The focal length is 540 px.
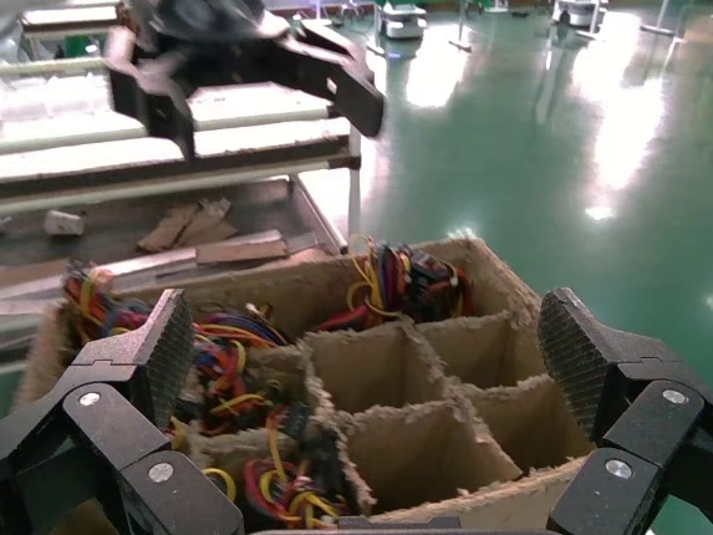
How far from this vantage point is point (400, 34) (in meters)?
5.378

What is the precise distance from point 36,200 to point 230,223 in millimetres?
686

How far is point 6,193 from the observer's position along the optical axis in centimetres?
98.5

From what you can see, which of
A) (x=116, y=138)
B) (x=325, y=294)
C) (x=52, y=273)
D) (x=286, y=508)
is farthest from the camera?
(x=52, y=273)

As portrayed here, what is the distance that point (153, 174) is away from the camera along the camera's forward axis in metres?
1.063

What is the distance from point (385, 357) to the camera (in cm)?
46.6

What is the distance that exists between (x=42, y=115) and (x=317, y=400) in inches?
48.92

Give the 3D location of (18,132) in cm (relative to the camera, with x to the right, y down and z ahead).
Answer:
(-79.8, -31.9, 123.4)

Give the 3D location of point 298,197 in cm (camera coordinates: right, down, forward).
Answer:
(-19.5, -23.1, 178.1)

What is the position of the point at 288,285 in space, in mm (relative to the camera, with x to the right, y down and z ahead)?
(-63, 17, 496)

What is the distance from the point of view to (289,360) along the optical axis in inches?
17.16

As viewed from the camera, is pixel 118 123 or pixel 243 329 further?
pixel 118 123

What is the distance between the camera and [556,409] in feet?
1.380

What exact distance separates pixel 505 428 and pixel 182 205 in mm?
1516

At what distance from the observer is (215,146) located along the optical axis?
1.118m

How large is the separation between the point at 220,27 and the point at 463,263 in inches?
12.39

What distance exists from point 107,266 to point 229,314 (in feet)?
3.841

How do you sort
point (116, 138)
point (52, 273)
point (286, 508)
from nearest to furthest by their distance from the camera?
1. point (286, 508)
2. point (116, 138)
3. point (52, 273)

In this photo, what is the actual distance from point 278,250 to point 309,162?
0.408 m

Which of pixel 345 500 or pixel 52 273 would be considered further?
pixel 52 273

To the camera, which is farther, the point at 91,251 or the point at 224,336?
the point at 91,251

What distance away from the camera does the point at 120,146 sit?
112.1 cm

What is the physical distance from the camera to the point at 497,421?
408mm
